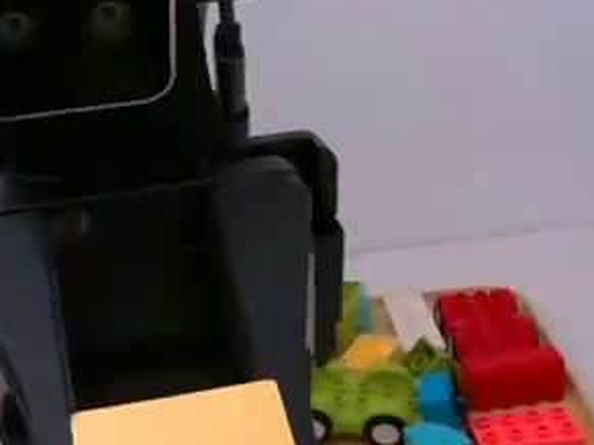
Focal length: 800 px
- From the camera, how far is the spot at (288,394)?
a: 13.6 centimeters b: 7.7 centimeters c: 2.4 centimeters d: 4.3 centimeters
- a
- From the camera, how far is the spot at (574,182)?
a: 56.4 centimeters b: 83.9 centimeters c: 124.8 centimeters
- b
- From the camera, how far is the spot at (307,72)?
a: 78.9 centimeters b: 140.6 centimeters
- a
